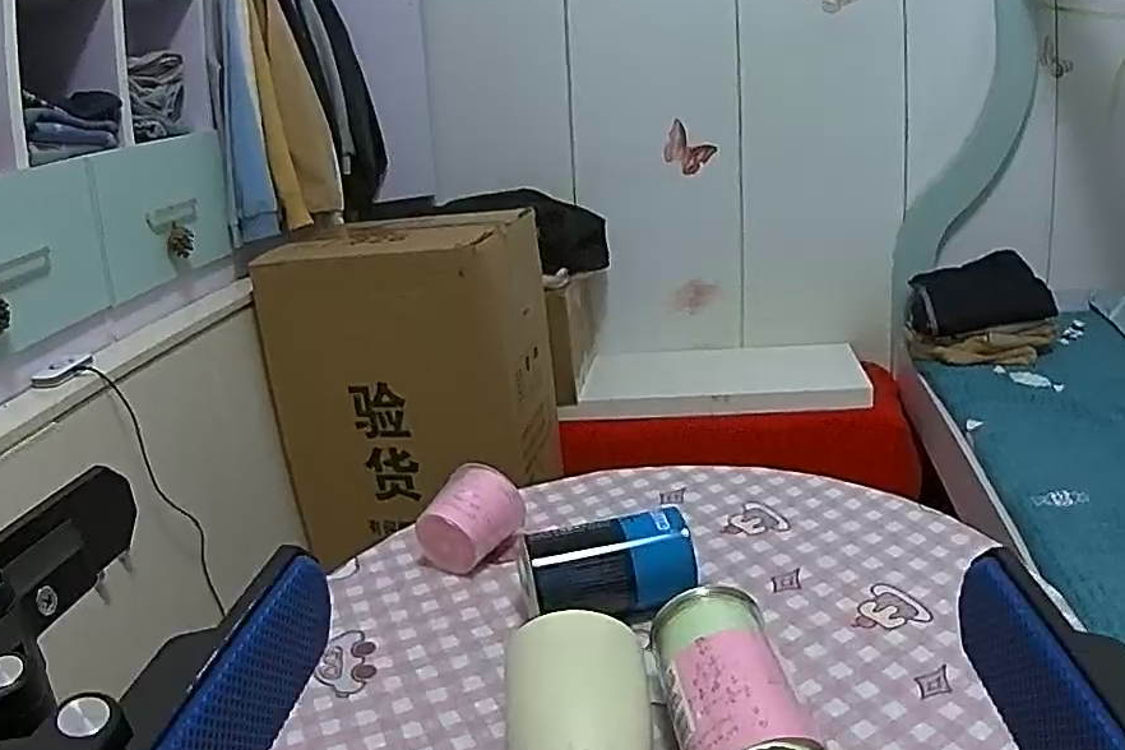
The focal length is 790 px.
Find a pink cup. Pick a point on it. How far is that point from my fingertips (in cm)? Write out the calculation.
Where the fingertips would meet: at (646, 551), depth ≈ 12.9 cm
Pink cup: at (472, 515), depth ≈ 56.8 cm
Ahead = object depth − fingertip depth = 56.8 − 12.9 = 43.9 cm
Right of the fingertips ≈ -12.6 cm
Down from the fingertips ≈ 9.9 cm
Straight-line distance = √(ahead² + right² + down²) = √(43.9² + (-12.6)² + 9.9²) = 46.7 cm
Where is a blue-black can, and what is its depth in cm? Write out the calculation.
Position in the image: (610, 560)
Edges: (531, 588), (696, 554)
Size in pixels = √((696 − 531)² + (588 − 554)²) = 168 px
Real size ≈ 10.9 cm
Depth = focal length × real size / size in pixels = 790 × 10.9 / 168 = 51.3 cm
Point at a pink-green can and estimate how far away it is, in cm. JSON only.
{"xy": [740, 698], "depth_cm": 34.5}
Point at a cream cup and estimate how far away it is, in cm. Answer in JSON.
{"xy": [580, 723], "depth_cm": 33.6}
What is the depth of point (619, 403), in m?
1.67
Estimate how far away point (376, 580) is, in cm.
56.6
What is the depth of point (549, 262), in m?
1.68
